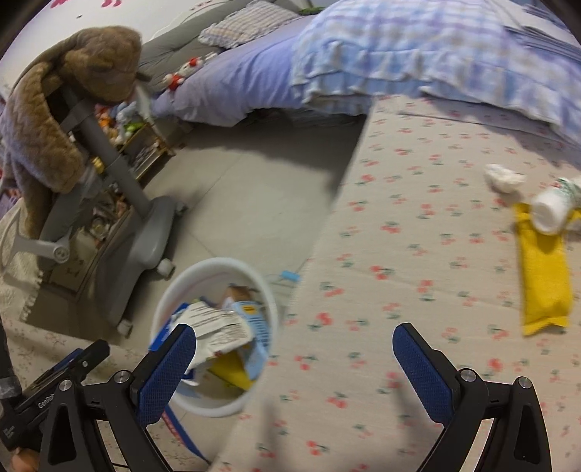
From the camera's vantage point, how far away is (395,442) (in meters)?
0.110

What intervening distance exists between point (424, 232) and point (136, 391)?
227 millimetres

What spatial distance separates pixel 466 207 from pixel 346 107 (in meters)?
0.399

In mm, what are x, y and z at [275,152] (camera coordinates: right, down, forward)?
(-58, -328, 898)

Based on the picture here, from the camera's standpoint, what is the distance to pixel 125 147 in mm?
1150

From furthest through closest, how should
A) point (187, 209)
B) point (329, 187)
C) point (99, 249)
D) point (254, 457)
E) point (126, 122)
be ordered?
point (99, 249)
point (126, 122)
point (187, 209)
point (329, 187)
point (254, 457)

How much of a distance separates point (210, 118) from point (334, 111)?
28.41 inches

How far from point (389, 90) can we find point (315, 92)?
0.145 metres

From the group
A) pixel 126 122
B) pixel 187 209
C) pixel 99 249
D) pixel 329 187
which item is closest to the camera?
pixel 329 187

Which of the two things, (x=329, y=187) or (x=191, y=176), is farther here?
(x=191, y=176)

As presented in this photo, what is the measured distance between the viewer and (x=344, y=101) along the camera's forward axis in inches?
17.38

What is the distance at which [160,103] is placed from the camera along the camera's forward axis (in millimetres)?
1101

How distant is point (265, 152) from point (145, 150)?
944 mm

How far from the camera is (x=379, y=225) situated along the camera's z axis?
0.698ft

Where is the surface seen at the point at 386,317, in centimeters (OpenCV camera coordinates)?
(7.5, 6.3, 16.7)

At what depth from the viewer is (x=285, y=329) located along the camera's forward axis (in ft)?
0.638

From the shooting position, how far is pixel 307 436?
13.6 cm

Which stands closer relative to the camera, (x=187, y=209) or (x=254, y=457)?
(x=254, y=457)

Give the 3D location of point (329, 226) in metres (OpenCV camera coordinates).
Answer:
(0.038, -0.009, 0.234)

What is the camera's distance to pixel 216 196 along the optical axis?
2.958 feet

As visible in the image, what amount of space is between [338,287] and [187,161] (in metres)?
1.314

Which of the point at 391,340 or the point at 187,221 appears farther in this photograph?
the point at 187,221

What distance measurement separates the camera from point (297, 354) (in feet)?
0.586
